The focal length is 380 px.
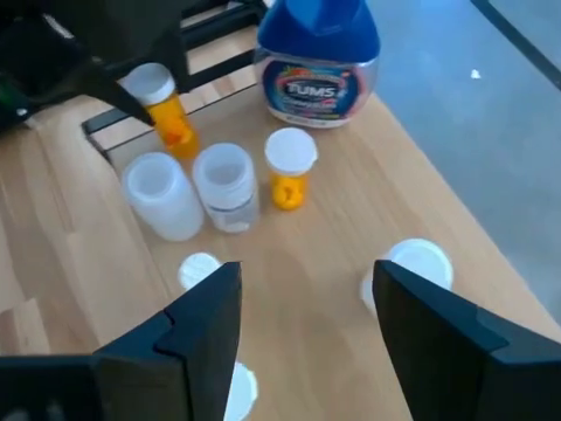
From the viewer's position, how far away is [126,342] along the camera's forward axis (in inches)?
2.44

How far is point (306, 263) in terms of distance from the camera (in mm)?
240

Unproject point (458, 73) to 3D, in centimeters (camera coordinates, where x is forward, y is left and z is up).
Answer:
(156.4, -73.6, 56.8)

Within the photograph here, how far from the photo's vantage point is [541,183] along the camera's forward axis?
4.508 ft

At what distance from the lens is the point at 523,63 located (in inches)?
62.26

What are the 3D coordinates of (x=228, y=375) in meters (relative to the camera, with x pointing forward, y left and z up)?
(0.087, 0.012, -0.038)

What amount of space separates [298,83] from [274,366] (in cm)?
16.8

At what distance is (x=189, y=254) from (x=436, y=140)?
139.3cm

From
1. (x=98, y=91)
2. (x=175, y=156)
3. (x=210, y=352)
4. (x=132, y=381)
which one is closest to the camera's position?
(x=132, y=381)

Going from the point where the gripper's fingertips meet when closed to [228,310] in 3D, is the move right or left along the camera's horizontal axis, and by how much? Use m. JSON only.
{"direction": "left", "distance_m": 0.021}

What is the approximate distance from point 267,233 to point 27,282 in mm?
291

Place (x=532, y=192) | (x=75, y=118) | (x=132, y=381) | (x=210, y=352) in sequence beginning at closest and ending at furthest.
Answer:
(x=132, y=381) → (x=210, y=352) → (x=75, y=118) → (x=532, y=192)

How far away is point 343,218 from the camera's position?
252 millimetres

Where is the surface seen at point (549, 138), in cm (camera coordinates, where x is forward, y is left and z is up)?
(144.4, -102.9, 27.5)

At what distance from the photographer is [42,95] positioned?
0.15 metres

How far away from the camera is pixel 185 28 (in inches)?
19.36

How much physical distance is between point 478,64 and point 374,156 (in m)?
1.62

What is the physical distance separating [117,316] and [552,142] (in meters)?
1.64

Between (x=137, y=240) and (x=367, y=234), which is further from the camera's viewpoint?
(x=137, y=240)

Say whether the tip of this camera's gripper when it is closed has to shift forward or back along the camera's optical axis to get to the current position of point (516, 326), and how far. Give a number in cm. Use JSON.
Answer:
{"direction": "back", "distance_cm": 4.2}

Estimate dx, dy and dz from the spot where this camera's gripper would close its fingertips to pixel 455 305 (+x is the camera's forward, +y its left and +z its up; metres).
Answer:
(-0.033, -0.026, 0.000)

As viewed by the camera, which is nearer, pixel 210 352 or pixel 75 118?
pixel 210 352

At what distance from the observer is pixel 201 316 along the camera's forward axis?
0.234ft

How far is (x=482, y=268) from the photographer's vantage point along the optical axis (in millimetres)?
240

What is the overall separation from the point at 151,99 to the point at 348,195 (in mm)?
140

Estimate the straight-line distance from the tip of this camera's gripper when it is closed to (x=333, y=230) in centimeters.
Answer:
14.2

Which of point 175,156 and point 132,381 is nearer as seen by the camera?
point 132,381
